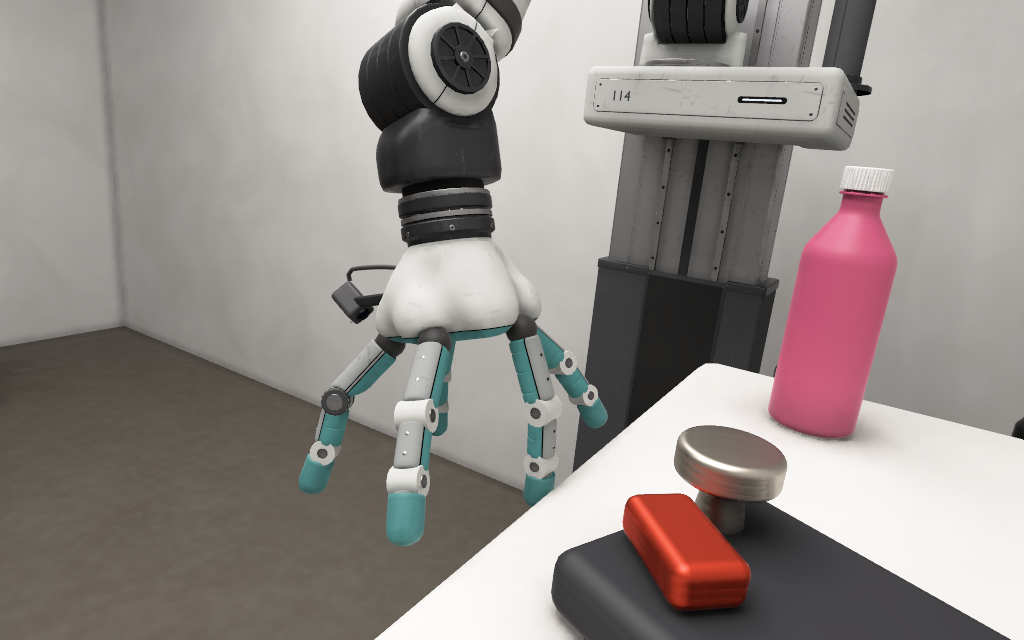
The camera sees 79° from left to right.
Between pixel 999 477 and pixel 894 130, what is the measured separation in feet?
3.859

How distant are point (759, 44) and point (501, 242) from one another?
1115 millimetres

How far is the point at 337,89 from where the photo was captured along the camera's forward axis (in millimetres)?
2211

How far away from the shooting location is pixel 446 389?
0.484 meters

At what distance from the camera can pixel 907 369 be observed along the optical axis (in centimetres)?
142.2

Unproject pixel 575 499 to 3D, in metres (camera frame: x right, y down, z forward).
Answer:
(0.036, 0.102, 0.351)

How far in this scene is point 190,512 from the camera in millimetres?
1788

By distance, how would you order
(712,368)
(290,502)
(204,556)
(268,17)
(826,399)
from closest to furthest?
(826,399)
(712,368)
(204,556)
(290,502)
(268,17)

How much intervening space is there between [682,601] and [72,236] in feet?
11.837

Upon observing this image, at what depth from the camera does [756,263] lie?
98.5cm

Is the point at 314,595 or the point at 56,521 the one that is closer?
the point at 314,595

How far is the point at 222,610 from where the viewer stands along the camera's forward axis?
4.719 feet

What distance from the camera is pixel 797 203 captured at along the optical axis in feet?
4.869

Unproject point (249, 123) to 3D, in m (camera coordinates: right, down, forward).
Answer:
(-1.061, -0.795, 2.496)

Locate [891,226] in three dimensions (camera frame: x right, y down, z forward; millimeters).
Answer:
(855, -211, 1391)

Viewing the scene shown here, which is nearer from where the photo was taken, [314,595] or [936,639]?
[936,639]

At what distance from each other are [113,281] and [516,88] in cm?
256.8

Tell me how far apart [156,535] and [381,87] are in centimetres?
173.8

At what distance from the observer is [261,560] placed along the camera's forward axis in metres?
1.618

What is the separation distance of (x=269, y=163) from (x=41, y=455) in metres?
1.292

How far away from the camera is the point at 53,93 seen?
2.833 metres

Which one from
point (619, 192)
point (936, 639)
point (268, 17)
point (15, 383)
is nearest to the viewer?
point (936, 639)

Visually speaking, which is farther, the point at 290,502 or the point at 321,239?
the point at 321,239
